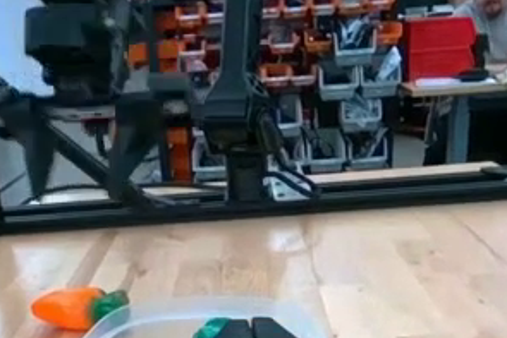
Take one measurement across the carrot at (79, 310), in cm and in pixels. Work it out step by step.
Physical size ≈ 4.0 cm
Opposite edges: (79, 287), (79, 330)
Size in pixels = 330 − 287 = 43 px
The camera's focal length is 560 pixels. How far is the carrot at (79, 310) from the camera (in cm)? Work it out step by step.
Depth = focal length × physical size / size in pixels = 560 × 4.0 / 43 = 52.1 cm
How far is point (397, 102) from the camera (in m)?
2.648
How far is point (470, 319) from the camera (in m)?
0.475
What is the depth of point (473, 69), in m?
2.625
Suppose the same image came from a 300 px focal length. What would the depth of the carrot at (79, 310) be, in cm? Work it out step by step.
Depth = focal length × physical size / size in pixels = 300 × 4.0 / 43 = 27.9 cm
